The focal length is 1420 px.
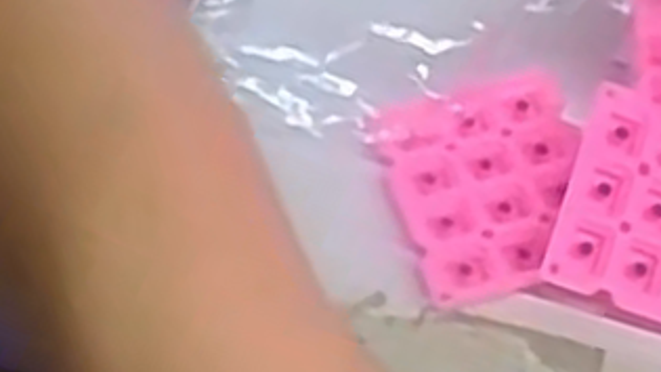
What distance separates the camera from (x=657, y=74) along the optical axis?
0.347 m

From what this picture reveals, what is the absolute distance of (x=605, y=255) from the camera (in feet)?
1.085

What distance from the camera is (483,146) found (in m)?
0.361

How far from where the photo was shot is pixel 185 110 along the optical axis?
0.240m

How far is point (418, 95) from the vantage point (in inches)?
14.35

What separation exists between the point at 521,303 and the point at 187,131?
5.22 inches

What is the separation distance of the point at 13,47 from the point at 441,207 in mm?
128

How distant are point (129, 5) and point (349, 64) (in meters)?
0.126

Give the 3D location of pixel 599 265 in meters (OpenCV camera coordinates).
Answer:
(0.063, 0.019, 0.331)

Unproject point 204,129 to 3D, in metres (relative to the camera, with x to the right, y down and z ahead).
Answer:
(-0.021, -0.009, 0.237)

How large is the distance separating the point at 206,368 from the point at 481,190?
16.1cm

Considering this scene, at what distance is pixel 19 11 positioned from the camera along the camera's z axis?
10.42 inches

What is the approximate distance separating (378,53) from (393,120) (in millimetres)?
23

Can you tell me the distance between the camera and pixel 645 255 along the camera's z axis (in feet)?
1.086

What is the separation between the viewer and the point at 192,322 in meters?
0.209

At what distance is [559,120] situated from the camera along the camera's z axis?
0.364m

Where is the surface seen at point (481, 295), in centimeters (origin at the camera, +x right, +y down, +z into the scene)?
(3.6, 2.6, 33.9)
